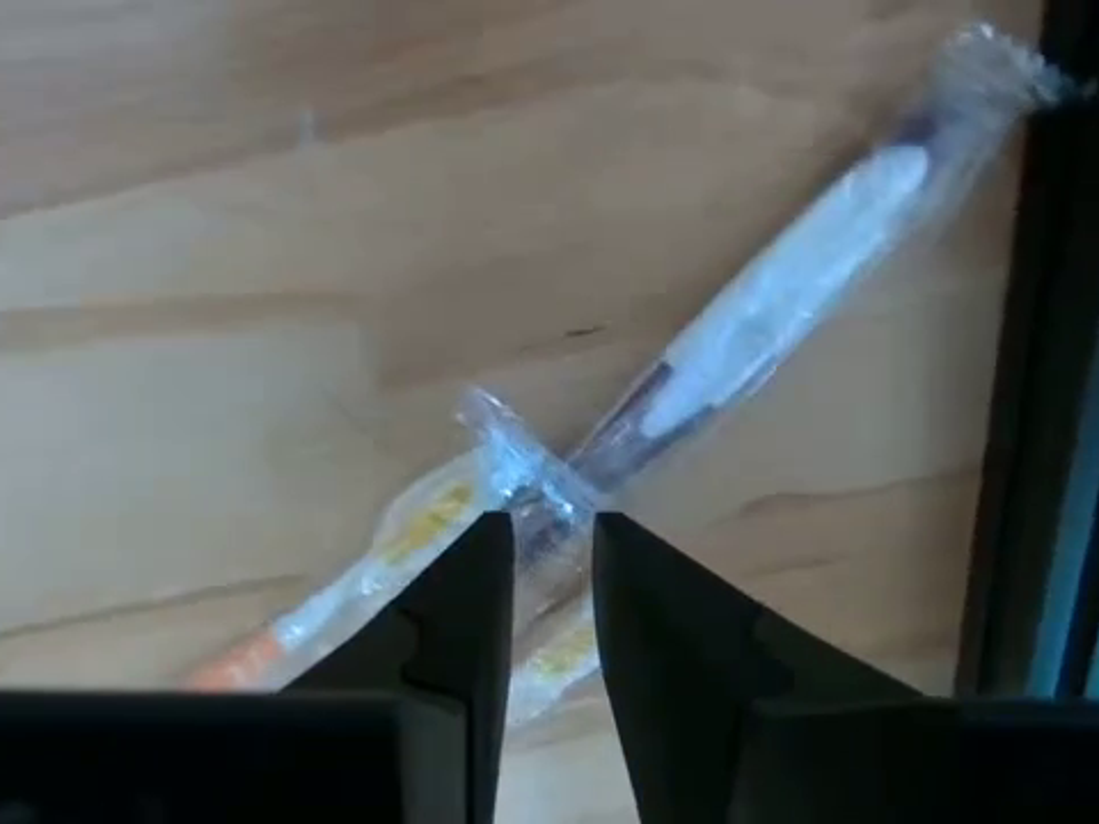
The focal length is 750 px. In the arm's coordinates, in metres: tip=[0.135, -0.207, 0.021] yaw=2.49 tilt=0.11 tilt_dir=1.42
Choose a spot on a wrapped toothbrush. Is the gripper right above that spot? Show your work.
Wrapped toothbrush: pixel (756, 310)
Where the gripper would land: (528, 429)
Offset right in the picture ≈ 0.040 m
Offset up in the picture ≈ 0.023 m
Picture right, in the arm's axes = (cos(yaw), sin(yaw)) = (cos(2.49), sin(2.49)) = (-0.795, 0.606)
Picture up, in the arm's axes = (-sin(yaw), cos(yaw)) = (-0.606, -0.795)
Move = offset right · picture right + offset up · picture up = 0.040 · (-0.795, 0.606) + 0.023 · (-0.606, -0.795) = (-0.046, 0.006) m
New position = tip + move = (0.135, -0.207) + (-0.046, 0.006) = (0.089, -0.201) m
Distance to move = √((-0.046)² + 0.006²) = 0.046 m
Lined up (within 0.02 m)? 0.046 ≥ 0.02, so no
